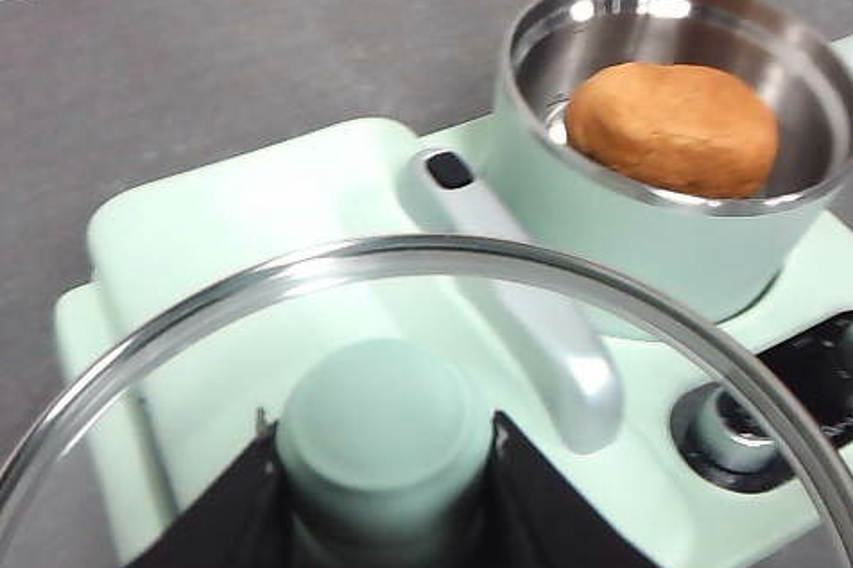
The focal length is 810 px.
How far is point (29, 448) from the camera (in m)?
0.150
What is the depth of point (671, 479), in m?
0.296
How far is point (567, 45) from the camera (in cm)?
40.0
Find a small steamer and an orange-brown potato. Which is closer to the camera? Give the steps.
Small steamer: pixel (678, 205), depth: about 31.0 cm
Orange-brown potato: pixel (674, 128), depth: about 34.2 cm
Depths: 31.0 < 34.2
Closer: small steamer
